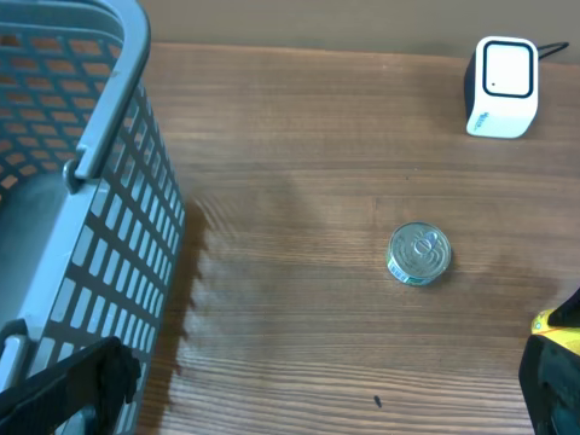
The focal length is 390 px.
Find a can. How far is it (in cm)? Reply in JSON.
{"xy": [419, 248], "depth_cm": 47.7}
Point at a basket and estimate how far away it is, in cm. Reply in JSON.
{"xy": [63, 213], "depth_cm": 22.3}
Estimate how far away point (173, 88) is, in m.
0.622
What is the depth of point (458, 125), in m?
0.600
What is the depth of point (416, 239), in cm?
48.2
